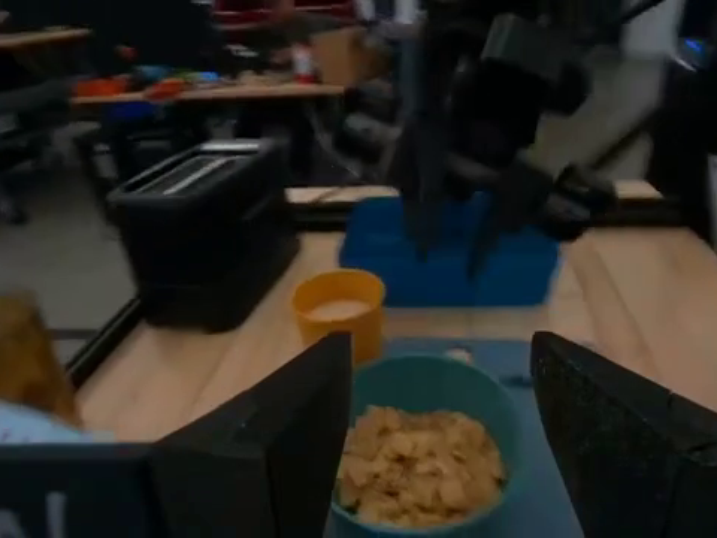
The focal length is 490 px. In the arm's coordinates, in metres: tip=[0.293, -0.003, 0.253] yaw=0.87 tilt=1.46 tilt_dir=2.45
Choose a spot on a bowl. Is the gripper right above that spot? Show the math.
Bowl: pixel (411, 447)
Going straight down, the gripper lands: below the image
Gap right in the image: about -0.016 m
Gap up in the image: about 0.158 m
Image right, in the arm's axes = (cos(yaw), sin(yaw)) = (cos(0.87), sin(0.87)) = (0.645, 0.764)
Image up, in the arm's axes = (-sin(yaw), cos(yaw)) = (-0.764, 0.645)
Move = gap right * image right + gap up * image up = -0.016 * (0.645, 0.764) + 0.158 * (-0.764, 0.645) = (-0.131, 0.090) m
Goal = tip + move = (0.293, -0.003) + (-0.131, 0.090) = (0.162, 0.087) m
Distance to move = sqrt((-0.131)^2 + 0.090^2) = 0.159 m
Lined up (within 0.02 m)? 0.159 >= 0.02, so no
